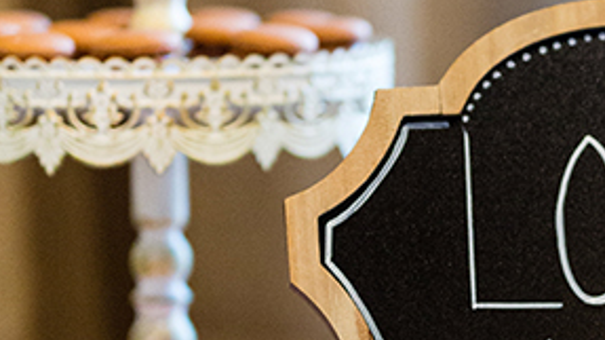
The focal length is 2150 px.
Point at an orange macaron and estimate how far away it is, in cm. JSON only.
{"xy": [325, 26], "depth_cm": 101.5}
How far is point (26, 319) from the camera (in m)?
1.267
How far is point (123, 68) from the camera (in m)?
0.943
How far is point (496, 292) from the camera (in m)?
0.863
